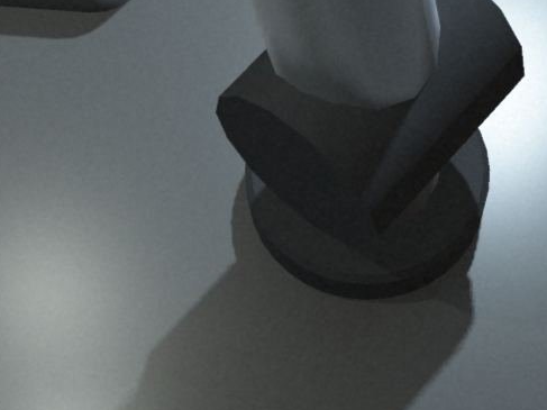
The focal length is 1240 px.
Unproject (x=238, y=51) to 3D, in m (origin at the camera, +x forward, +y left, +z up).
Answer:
(0.788, 0.022, 0.098)

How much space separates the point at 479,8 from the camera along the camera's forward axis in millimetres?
597

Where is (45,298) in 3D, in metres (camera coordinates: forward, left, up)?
(0.729, 0.135, -0.055)

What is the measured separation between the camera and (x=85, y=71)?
0.788 metres

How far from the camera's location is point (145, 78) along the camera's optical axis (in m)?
0.784

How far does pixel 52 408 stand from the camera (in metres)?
0.703

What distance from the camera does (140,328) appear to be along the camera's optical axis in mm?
719

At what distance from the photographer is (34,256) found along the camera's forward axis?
740 millimetres

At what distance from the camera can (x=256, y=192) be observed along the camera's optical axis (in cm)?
71.1

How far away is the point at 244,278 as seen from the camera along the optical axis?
728 mm

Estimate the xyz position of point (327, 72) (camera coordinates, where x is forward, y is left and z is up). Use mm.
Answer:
(553, -24, 59)

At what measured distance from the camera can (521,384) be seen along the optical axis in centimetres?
69.6
